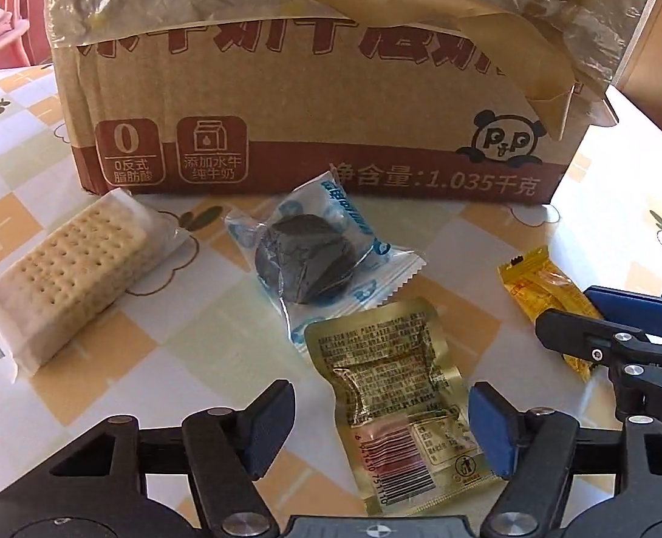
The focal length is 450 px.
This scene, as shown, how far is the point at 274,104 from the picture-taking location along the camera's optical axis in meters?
0.206

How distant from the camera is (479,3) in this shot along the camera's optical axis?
0.434 ft

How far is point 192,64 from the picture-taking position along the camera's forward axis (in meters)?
0.184

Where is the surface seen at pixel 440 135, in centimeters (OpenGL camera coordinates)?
(5.6, 7.1, -22.7)

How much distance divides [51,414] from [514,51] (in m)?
0.228

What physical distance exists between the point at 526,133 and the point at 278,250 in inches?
5.90

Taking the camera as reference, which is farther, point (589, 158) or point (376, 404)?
point (589, 158)

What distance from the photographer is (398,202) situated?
26.1cm

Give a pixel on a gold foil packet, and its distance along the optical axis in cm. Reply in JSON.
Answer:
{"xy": [393, 394], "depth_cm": 17.4}

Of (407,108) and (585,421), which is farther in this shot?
(407,108)

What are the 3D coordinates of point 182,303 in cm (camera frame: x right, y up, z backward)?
(-6.8, -1.5, -19.9)

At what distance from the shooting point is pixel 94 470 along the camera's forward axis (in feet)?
0.258

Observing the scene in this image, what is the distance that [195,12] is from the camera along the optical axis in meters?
0.163

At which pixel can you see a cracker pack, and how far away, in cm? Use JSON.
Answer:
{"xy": [78, 272], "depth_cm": 17.9}

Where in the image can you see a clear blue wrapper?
(308, 254)

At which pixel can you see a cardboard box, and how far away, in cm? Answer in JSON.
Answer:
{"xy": [326, 54], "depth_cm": 18.9}

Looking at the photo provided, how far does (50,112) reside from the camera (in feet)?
0.991

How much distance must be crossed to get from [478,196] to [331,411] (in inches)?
6.35

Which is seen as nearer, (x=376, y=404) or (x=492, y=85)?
(x=376, y=404)

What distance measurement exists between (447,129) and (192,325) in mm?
159

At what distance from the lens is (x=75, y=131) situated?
200 mm
